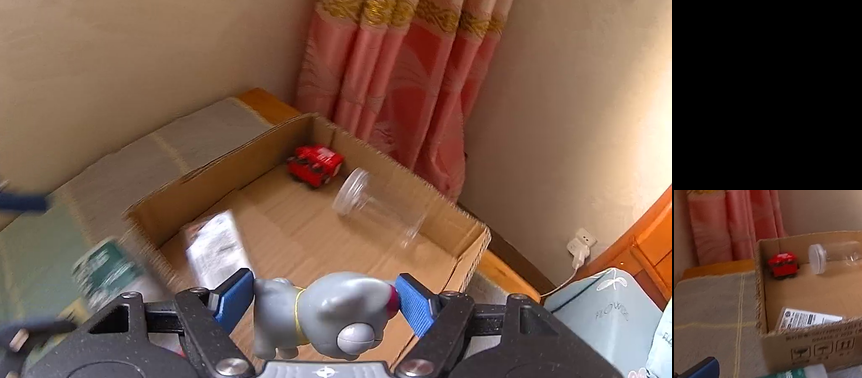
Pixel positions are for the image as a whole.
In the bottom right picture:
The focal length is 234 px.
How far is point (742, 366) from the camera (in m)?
0.277
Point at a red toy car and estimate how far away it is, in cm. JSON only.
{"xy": [783, 265], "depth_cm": 39.5}
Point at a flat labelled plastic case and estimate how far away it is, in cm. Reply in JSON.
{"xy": [807, 318], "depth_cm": 30.3}
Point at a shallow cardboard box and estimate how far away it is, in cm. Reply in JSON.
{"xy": [859, 340], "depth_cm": 24.3}
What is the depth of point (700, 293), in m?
0.397
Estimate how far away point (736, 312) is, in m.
0.359
